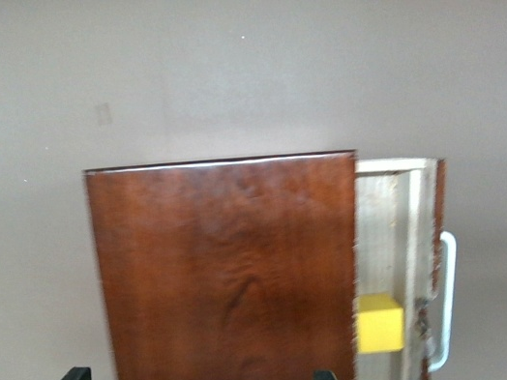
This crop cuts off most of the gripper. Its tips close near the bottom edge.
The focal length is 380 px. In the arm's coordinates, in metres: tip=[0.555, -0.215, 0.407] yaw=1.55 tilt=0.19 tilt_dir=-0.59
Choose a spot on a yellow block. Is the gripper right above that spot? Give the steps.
Yellow block: at (378, 324)
Going straight down, the gripper lands at: (238, 247)
Error right in the picture ≈ 0.150 m
Error up in the picture ≈ -0.098 m
Picture right, in the arm's axes = (cos(yaw), sin(yaw)) = (cos(1.55), sin(1.55)) = (0.021, 1.000)
Picture up, in the arm's axes = (-sin(yaw), cos(yaw)) = (-1.000, 0.021)
Move = error right · picture right + error up · picture up = 0.150 · (0.021, 1.000) + (-0.098) · (-1.000, 0.021) = (0.101, 0.148) m
Goal = tip + move = (0.555, -0.215) + (0.101, 0.148) = (0.656, -0.067) m
Distance to move = √(0.101² + 0.148²) = 0.179 m
Lined up (within 0.02 m)? 0.179 ≥ 0.02, so no
